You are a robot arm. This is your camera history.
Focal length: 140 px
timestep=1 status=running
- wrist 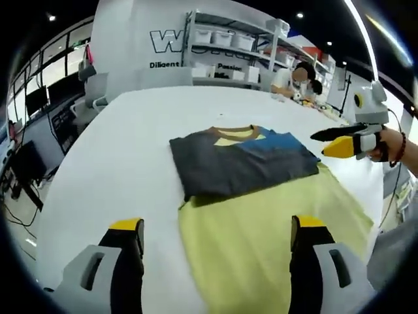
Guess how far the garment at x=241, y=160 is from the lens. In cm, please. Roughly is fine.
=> 25 centimeters
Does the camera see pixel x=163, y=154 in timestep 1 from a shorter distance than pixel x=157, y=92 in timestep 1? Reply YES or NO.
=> YES
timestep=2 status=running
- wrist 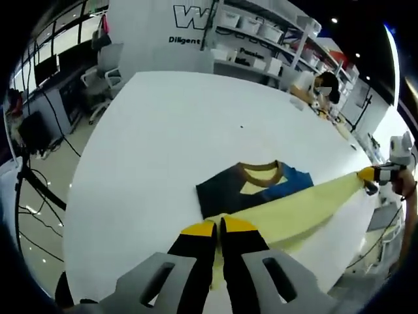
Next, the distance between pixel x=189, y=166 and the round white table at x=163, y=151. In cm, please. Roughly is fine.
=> 8 centimeters
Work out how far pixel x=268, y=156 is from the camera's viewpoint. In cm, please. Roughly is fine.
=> 38 centimeters
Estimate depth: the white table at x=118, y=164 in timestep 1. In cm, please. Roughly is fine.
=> 22 centimeters
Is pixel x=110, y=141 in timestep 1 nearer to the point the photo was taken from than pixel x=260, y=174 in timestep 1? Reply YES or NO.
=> NO
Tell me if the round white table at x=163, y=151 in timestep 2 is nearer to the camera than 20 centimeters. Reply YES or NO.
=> NO
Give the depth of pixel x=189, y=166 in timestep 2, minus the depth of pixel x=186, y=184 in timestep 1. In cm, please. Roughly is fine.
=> 11 centimeters
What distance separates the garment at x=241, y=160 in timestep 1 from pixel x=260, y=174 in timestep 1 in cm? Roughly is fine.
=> 5 centimeters
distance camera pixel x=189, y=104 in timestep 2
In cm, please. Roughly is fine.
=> 48 centimeters
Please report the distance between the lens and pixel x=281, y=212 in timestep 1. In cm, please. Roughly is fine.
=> 17 centimeters
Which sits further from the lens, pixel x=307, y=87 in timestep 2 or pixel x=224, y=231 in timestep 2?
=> pixel x=307, y=87 in timestep 2
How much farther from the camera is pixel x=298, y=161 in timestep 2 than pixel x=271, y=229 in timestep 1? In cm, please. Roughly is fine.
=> 25 centimeters
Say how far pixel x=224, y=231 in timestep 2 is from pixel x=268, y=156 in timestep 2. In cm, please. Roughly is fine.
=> 33 centimeters
